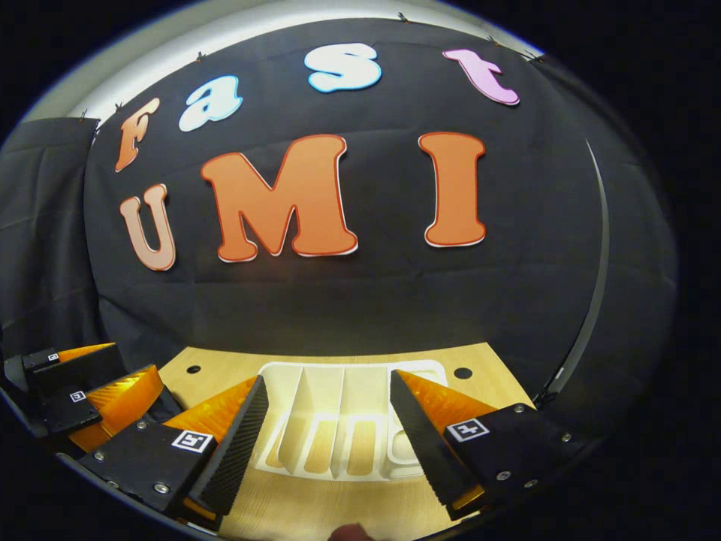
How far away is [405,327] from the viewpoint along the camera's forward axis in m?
0.656

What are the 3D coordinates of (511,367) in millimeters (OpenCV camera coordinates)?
(612, 408, 733)

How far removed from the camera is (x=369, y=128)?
0.454m

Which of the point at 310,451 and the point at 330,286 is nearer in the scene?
the point at 310,451

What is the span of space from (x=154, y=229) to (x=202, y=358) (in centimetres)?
54.9

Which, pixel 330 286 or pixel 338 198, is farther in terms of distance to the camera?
pixel 330 286

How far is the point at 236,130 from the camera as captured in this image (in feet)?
1.464

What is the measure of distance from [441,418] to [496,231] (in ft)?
1.901

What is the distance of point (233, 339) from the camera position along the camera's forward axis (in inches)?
27.52

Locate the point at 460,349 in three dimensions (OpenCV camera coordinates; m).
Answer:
(0.333, 0.280, 0.696)

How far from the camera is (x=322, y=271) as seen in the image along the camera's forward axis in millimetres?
587

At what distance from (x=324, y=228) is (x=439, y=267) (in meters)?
0.298

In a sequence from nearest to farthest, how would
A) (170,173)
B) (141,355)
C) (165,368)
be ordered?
(170,173)
(165,368)
(141,355)

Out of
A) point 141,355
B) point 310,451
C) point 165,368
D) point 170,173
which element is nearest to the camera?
point 310,451

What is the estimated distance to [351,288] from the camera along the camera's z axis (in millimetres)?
606

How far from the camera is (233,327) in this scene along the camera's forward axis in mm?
677

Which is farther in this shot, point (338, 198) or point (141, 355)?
point (141, 355)

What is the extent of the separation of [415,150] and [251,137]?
1.256 ft

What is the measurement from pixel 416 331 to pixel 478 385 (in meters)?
0.262

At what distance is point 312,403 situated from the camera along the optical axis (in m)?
0.456

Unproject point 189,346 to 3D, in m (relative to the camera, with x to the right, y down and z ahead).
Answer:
(-0.655, 0.340, 0.729)

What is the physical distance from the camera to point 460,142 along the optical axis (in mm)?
459

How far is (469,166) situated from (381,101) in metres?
0.262
